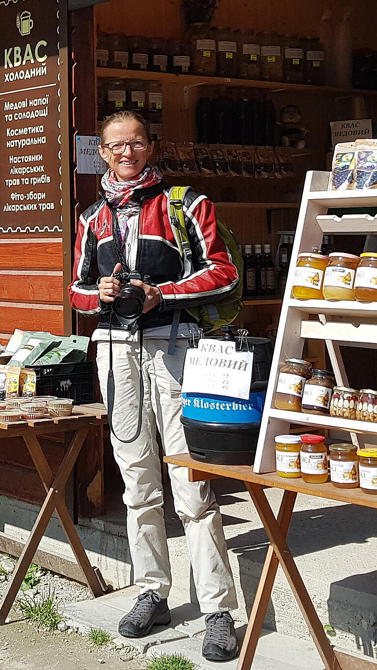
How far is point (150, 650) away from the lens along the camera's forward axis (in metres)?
3.31

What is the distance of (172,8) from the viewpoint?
5.53 meters

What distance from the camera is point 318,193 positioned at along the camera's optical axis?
8.58ft

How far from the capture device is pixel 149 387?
3375mm

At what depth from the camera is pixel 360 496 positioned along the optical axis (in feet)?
7.88

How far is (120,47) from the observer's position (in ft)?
16.9

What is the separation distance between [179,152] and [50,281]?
1.33m

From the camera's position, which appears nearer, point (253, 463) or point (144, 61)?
point (253, 463)

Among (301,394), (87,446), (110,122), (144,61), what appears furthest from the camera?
(144,61)

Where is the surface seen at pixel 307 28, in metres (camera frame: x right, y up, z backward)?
(0.78, 2.02, -6.07)

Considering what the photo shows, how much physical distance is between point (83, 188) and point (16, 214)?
0.52 meters

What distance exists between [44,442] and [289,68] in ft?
9.51

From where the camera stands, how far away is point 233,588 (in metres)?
3.27

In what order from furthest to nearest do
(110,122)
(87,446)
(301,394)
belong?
1. (87,446)
2. (110,122)
3. (301,394)

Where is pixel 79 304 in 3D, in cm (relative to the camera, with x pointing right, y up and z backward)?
(-41, 11, -343)

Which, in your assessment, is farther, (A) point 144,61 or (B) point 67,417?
(A) point 144,61

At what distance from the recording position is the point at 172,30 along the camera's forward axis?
551 cm

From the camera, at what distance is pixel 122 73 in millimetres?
4922

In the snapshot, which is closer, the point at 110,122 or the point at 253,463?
the point at 253,463

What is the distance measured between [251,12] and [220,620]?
13.3ft

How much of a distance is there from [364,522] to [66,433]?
1.39 m

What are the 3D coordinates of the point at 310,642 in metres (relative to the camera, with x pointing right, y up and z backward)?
(0.43, -1.08, -3.25)

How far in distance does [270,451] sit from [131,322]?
29.7 inches
